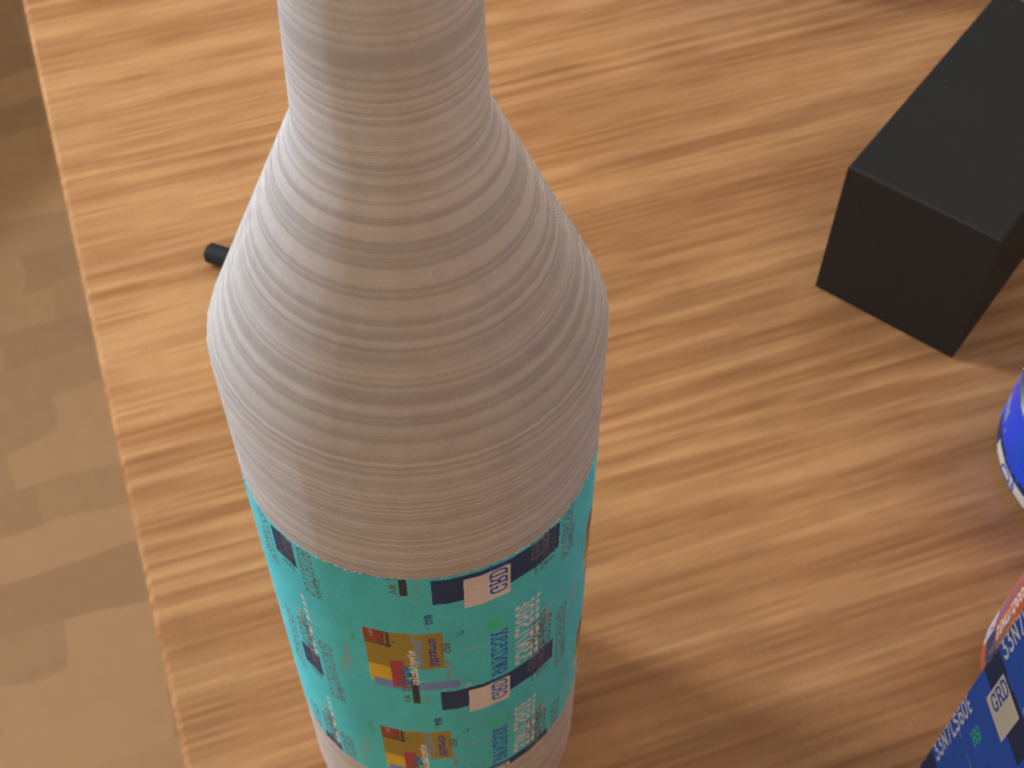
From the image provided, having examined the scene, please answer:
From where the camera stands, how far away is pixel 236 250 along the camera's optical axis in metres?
0.244

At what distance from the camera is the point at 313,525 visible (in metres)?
0.260

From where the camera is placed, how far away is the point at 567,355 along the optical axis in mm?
244

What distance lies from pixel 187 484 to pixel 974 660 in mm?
256

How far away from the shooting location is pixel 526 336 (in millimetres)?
235

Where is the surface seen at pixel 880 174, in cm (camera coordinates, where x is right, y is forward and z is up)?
(12.2, 45.7, 6.9)

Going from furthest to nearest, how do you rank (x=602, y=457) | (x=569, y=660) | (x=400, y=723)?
(x=602, y=457) > (x=569, y=660) > (x=400, y=723)

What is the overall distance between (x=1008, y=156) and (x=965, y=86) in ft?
0.116

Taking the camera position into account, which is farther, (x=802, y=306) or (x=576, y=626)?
(x=802, y=306)

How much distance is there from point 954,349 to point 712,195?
0.365 feet

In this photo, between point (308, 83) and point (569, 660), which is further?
point (569, 660)

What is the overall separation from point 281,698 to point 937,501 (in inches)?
8.66

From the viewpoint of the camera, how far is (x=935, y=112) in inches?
18.69

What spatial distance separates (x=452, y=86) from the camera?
0.203m

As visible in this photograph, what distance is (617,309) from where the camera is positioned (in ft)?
1.649

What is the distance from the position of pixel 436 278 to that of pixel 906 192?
275 mm

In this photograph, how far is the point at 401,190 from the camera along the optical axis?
0.212 meters

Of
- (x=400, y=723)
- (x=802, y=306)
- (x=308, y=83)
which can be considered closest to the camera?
(x=308, y=83)

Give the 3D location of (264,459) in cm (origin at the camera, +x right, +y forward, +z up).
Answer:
(-4.5, 25.2, -1.4)

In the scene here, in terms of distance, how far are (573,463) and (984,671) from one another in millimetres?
97

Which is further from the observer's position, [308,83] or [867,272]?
[867,272]

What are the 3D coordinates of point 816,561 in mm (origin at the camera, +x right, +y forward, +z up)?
(97, 441, -57)

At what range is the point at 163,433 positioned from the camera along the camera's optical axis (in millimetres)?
470
